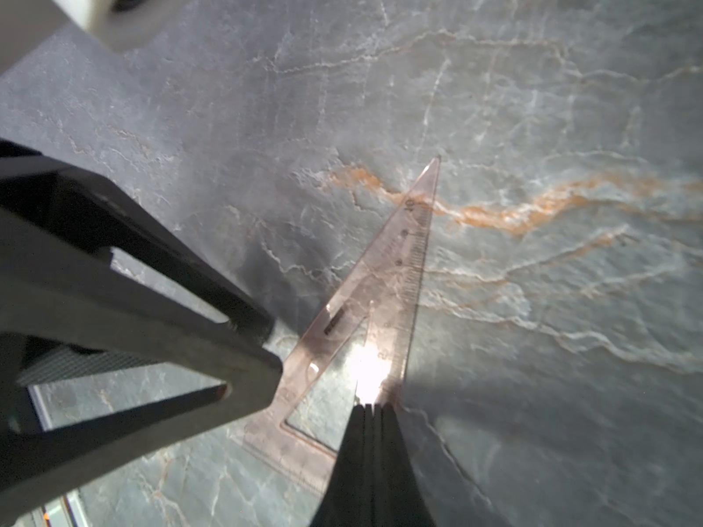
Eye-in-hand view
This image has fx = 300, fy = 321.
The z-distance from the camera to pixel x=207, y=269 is 11.2 cm.
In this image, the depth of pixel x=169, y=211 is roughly 16.5 cm.
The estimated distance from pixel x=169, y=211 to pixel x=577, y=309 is 18.6 cm.
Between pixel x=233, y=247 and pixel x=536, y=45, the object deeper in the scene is pixel x=233, y=247.
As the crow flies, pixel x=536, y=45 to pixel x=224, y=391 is 13.3 cm.
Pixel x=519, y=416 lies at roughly 8.3 cm from the camera.
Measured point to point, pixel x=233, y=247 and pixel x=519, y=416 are 12.7 cm apart.
